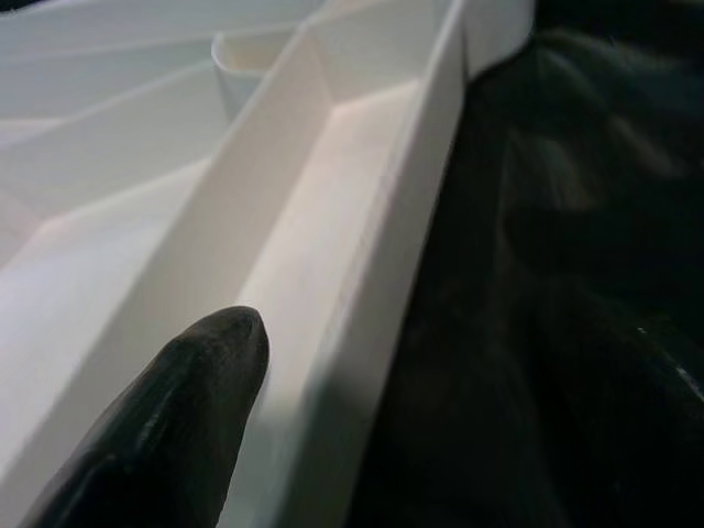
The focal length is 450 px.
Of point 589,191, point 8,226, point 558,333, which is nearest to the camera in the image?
point 558,333

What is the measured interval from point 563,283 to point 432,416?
48 mm

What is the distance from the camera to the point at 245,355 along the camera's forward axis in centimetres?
8.8

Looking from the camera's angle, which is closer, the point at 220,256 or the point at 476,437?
the point at 476,437

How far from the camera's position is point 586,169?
0.446ft

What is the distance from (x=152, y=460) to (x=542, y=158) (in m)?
0.14

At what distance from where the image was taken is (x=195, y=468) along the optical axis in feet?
0.21

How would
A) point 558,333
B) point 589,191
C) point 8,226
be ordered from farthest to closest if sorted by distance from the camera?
point 8,226 → point 589,191 → point 558,333

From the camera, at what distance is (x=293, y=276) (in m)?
0.15

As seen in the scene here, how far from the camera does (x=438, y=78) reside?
125 millimetres

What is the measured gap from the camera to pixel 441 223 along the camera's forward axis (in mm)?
140

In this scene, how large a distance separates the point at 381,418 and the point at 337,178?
100mm

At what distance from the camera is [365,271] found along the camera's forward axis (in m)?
0.10

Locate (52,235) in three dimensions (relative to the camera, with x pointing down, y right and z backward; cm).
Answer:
(-1.4, -15.1, -21.9)

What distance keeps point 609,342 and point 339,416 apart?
0.168 ft

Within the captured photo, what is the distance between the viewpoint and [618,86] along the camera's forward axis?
15.4cm

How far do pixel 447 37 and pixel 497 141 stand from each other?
0.129 feet

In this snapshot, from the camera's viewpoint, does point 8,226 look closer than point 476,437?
No

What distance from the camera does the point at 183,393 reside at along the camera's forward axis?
0.07 meters

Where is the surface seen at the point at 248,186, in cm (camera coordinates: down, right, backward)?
(-2.7, -3.8, -15.5)

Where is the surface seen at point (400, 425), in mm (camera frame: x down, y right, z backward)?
(36, 10, -101)

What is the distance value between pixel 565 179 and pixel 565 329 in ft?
0.22

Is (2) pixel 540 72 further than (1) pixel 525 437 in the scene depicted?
Yes
